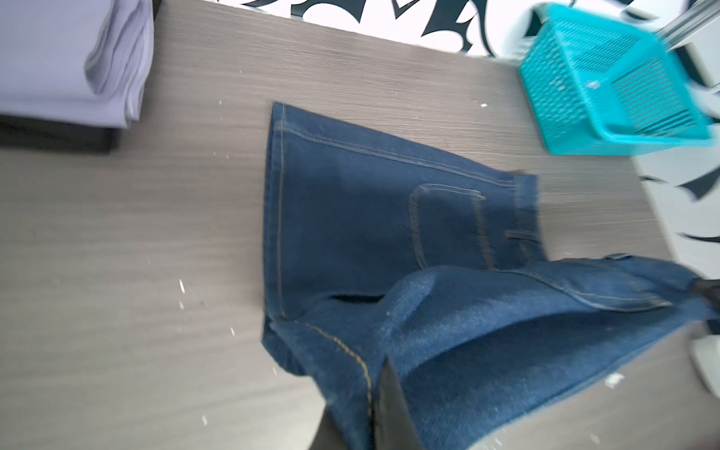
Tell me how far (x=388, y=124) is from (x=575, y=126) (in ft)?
1.027

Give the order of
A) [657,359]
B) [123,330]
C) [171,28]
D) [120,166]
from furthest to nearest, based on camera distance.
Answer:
[657,359], [171,28], [120,166], [123,330]

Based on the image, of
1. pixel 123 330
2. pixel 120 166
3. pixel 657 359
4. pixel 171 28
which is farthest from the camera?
pixel 657 359

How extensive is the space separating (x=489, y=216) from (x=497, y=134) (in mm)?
158

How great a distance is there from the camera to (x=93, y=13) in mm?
263

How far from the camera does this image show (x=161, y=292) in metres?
0.274

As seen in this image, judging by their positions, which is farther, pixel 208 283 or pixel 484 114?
pixel 484 114

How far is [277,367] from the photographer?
0.287m

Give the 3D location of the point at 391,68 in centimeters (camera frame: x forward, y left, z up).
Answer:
(45.0, -5.4, 25.0)

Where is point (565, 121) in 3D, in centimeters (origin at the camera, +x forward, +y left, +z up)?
(45.4, -35.3, 16.7)

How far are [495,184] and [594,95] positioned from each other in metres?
0.414

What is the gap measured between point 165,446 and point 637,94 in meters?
0.987

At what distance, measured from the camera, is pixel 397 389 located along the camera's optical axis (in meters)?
0.075

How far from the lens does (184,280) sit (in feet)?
0.926

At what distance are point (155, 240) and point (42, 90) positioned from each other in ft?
0.489

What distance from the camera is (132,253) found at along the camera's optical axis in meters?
0.275

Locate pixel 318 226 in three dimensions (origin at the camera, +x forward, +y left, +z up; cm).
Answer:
(33.6, 5.0, -0.1)

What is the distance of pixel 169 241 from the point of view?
0.287 m

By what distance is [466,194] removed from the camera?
0.422 metres

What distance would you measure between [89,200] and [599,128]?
0.662m

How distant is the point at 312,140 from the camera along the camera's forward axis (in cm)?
36.5

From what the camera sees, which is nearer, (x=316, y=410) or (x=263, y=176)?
(x=316, y=410)

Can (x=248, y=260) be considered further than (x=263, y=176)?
No
